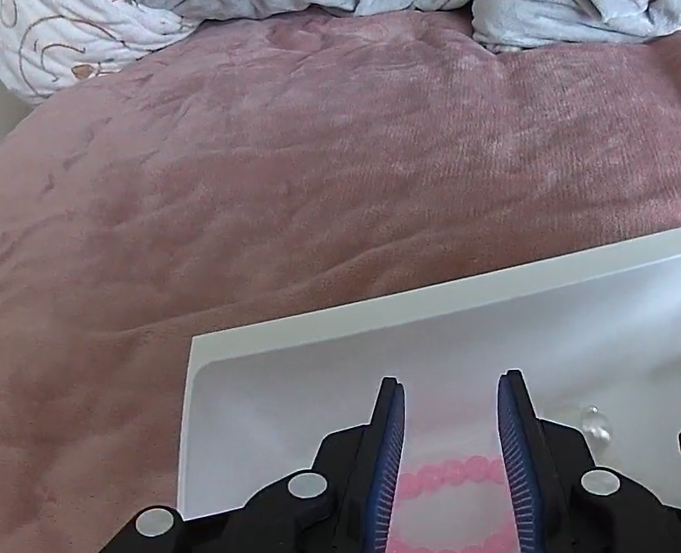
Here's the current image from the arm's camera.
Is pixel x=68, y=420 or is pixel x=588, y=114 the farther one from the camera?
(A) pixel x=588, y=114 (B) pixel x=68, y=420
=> A
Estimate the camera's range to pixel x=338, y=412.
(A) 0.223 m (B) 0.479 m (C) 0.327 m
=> A
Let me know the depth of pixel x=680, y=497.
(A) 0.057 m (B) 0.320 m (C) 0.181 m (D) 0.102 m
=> C
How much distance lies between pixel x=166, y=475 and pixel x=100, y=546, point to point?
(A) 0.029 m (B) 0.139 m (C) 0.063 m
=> C
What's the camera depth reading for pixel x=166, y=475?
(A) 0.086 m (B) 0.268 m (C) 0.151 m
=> B
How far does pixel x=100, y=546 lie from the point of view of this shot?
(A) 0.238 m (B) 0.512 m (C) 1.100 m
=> A
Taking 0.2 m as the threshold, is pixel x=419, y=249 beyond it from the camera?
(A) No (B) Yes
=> B
